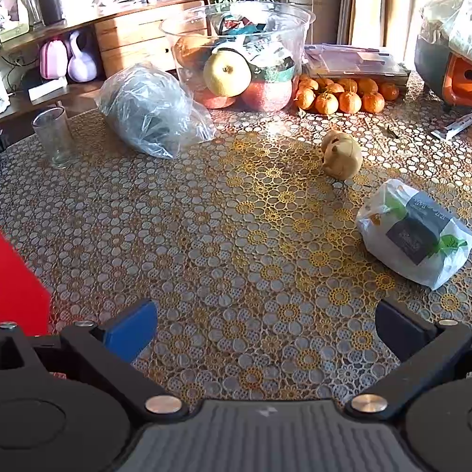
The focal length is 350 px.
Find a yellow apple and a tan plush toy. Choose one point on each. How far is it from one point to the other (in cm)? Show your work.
Yellow apple: pixel (227, 76), depth ≈ 45.2 cm
Tan plush toy: pixel (341, 151), depth ≈ 38.3 cm
Difference in the image plane ≈ 18.3 cm
Depth difference = 45.2 − 38.3 = 6.9 cm
Total distance = √(difference in the image plane² + depth difference²) = √(18.3² + 6.9²) = 19.6 cm
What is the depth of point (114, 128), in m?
0.481
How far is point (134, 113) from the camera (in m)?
0.420
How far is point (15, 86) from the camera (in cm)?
145.5
